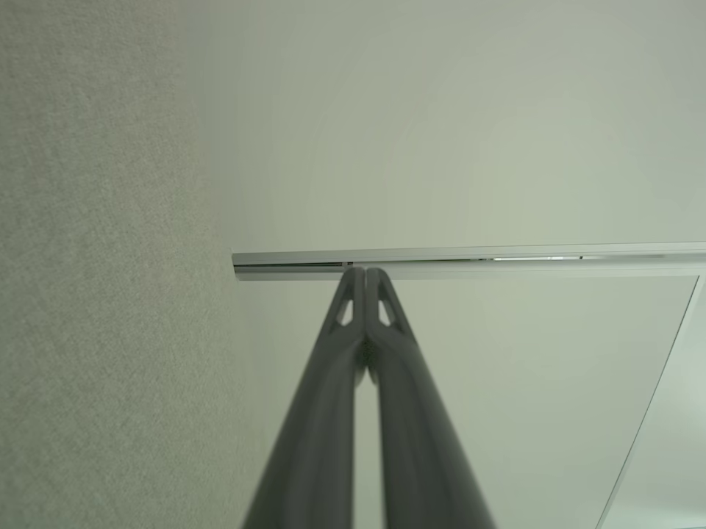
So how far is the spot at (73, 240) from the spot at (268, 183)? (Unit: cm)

51.1cm

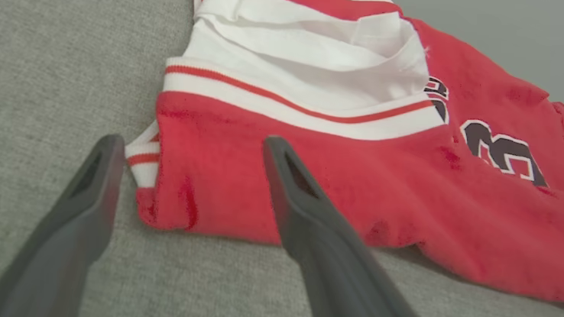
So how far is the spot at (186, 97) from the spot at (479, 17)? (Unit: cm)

75.0cm

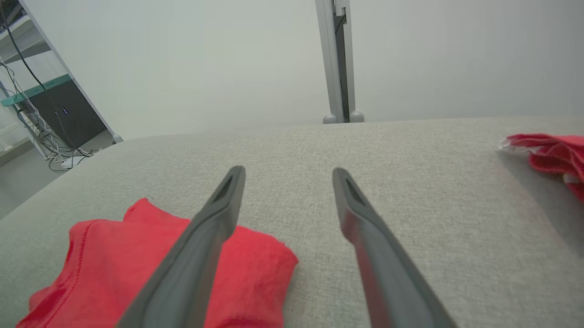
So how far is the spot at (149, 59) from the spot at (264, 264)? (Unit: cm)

82.9cm

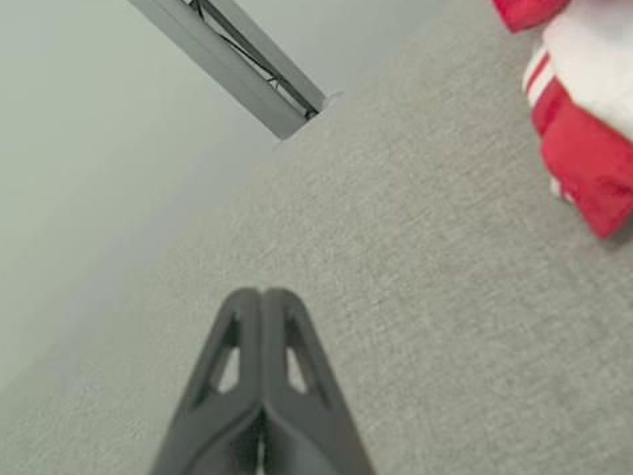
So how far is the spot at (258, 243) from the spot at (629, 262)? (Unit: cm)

19.9cm

